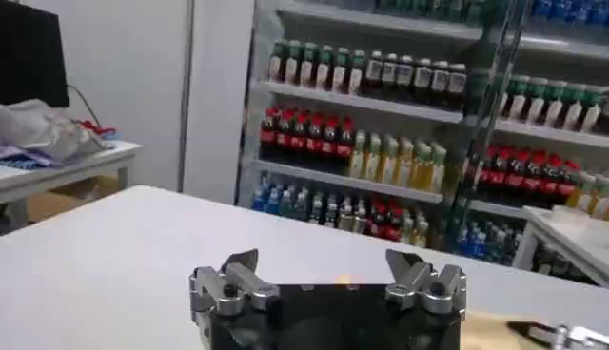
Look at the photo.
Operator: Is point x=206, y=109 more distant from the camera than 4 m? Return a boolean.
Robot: false
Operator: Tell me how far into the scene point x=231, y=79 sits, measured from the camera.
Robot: 1.97 m
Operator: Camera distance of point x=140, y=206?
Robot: 0.66 m
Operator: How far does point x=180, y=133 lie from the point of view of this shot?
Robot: 2.10 m
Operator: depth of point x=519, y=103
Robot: 1.31 m
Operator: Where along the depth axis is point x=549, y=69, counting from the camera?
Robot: 1.48 m
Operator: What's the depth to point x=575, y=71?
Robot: 1.47 m
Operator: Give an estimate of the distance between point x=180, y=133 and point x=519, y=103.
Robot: 1.91 m
